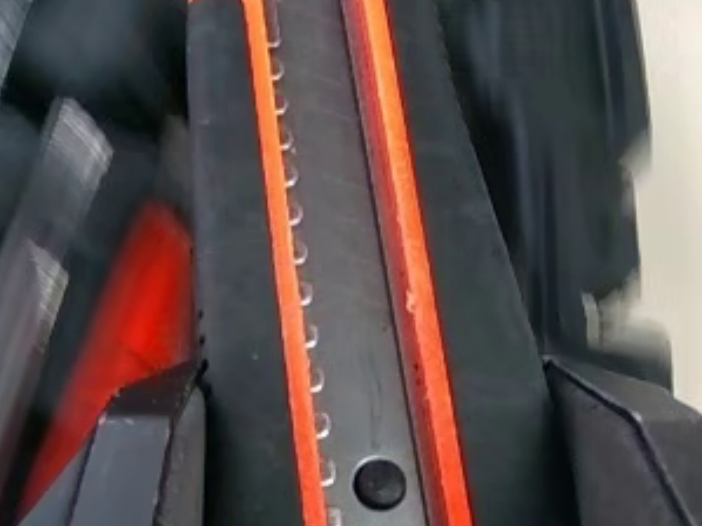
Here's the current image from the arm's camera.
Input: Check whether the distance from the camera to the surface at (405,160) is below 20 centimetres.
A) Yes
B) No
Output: A
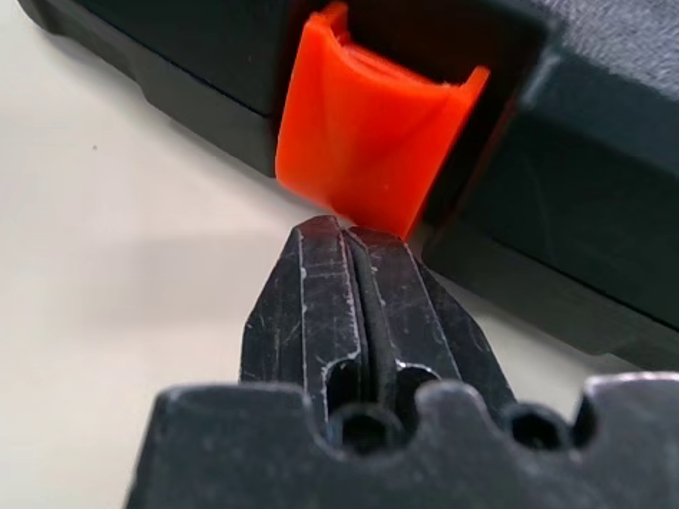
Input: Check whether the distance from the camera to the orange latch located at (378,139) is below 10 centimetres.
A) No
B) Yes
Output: B
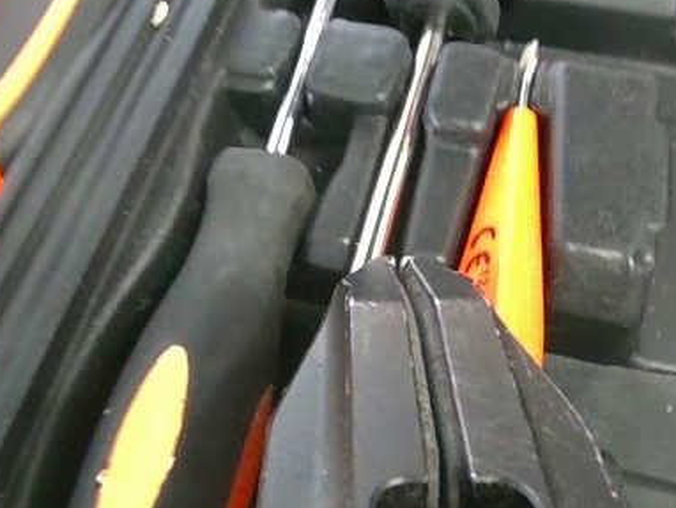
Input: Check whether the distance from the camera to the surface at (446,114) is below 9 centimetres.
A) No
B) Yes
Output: A
